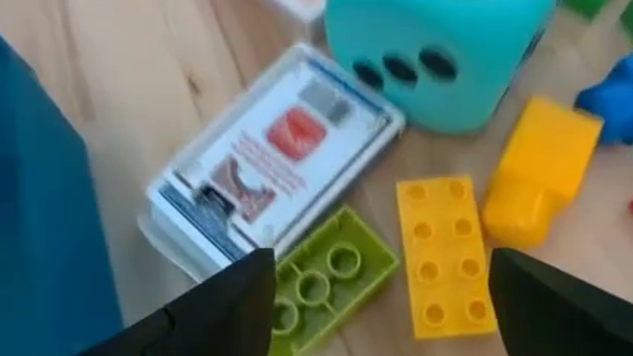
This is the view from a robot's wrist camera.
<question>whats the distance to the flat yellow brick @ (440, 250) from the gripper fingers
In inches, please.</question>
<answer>The gap is 3.3 in.</answer>
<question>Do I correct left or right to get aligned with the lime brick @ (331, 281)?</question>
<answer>left</answer>
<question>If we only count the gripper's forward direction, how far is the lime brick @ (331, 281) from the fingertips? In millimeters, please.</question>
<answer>About 67 mm, forward only.</answer>
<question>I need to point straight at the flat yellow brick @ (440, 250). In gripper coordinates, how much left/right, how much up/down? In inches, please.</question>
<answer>Go 1.1 in right and 1.3 in down.</answer>
